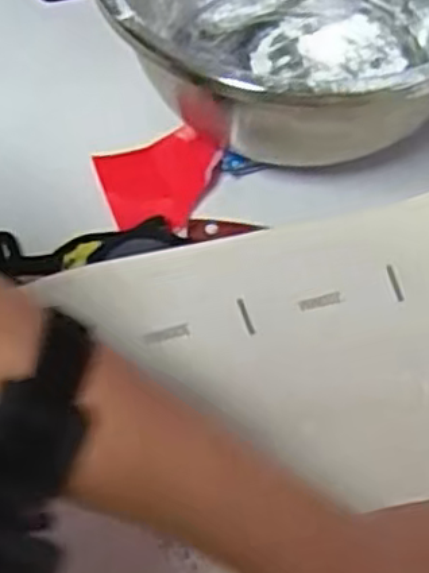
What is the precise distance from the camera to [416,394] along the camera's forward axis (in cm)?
49.2

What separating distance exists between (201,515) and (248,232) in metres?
0.247

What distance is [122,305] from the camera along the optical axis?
475 millimetres

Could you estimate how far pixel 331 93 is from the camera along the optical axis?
0.428 m

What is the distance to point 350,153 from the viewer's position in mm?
517

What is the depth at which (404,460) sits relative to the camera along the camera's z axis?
18.56 inches

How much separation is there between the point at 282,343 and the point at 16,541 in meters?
0.223

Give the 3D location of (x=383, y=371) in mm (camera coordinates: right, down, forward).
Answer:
(96, 49, 494)

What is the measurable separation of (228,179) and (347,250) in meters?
0.093

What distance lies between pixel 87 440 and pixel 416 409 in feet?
0.811

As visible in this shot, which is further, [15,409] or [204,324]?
[204,324]

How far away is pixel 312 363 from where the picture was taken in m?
0.491

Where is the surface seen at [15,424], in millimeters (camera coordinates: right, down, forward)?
(-72, 50, 300)

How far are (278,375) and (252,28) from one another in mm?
262

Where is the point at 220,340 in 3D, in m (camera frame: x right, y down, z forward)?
(0.003, 0.031, 0.483)

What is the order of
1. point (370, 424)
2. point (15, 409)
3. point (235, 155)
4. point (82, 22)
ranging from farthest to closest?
point (82, 22)
point (235, 155)
point (370, 424)
point (15, 409)

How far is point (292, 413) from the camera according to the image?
476mm

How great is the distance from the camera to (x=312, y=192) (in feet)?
1.841

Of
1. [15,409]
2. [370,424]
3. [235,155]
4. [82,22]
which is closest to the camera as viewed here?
[15,409]

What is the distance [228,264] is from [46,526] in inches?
8.90

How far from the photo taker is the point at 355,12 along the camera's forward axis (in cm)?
60.7

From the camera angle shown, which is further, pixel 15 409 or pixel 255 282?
pixel 255 282
